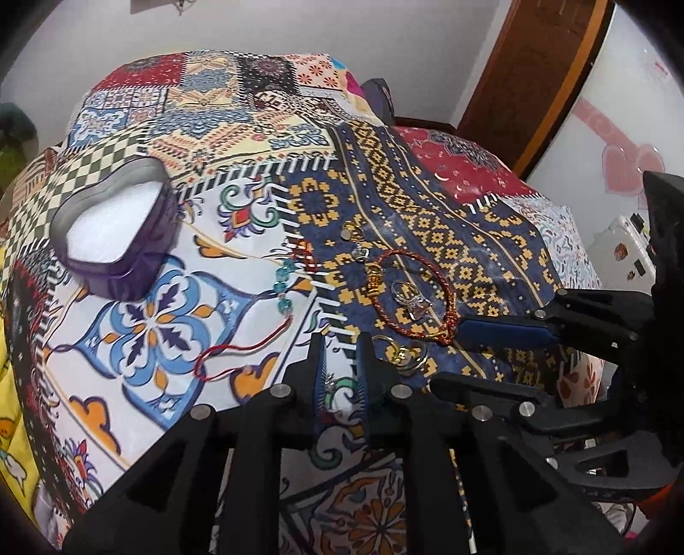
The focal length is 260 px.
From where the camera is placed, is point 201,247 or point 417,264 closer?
point 201,247

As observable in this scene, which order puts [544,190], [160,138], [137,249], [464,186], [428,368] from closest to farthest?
[137,249], [428,368], [160,138], [464,186], [544,190]

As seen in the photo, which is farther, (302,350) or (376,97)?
(376,97)

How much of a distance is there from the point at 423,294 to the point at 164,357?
0.162 metres

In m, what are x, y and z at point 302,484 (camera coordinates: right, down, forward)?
(-0.017, 0.090, 0.086)

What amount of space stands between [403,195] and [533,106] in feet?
5.588

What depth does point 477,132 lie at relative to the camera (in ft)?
5.222

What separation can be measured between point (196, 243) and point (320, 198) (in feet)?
0.326

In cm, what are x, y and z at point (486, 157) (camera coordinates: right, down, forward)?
(18.8, -15.5, 28.1)

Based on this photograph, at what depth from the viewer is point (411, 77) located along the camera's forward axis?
4.474 feet

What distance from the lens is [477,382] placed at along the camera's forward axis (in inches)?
3.83

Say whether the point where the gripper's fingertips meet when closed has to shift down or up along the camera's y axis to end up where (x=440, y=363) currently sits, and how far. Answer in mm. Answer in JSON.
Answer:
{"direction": "down", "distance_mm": 19}

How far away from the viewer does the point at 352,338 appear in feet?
0.470

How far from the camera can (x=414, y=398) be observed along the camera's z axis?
7.3 cm

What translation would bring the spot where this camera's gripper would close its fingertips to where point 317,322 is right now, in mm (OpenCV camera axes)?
(-14, -8, 12)

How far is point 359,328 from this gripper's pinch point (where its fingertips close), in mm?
21

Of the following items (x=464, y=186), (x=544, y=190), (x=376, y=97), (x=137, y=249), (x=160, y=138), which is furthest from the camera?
(x=376, y=97)

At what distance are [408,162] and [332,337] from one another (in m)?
0.197

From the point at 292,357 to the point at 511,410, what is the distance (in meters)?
0.105

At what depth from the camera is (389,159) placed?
0.777 feet

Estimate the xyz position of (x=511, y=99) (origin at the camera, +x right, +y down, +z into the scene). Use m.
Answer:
(1.128, -1.183, 1.188)

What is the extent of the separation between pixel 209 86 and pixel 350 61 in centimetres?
117.0

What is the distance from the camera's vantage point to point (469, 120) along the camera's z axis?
1.631 m

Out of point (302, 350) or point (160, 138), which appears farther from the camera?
point (160, 138)

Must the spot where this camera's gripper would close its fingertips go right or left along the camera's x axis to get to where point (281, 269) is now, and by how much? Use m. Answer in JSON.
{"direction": "left", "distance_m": 0.036}

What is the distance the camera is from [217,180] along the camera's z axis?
172 millimetres

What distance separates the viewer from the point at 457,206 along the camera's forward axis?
21.5 centimetres
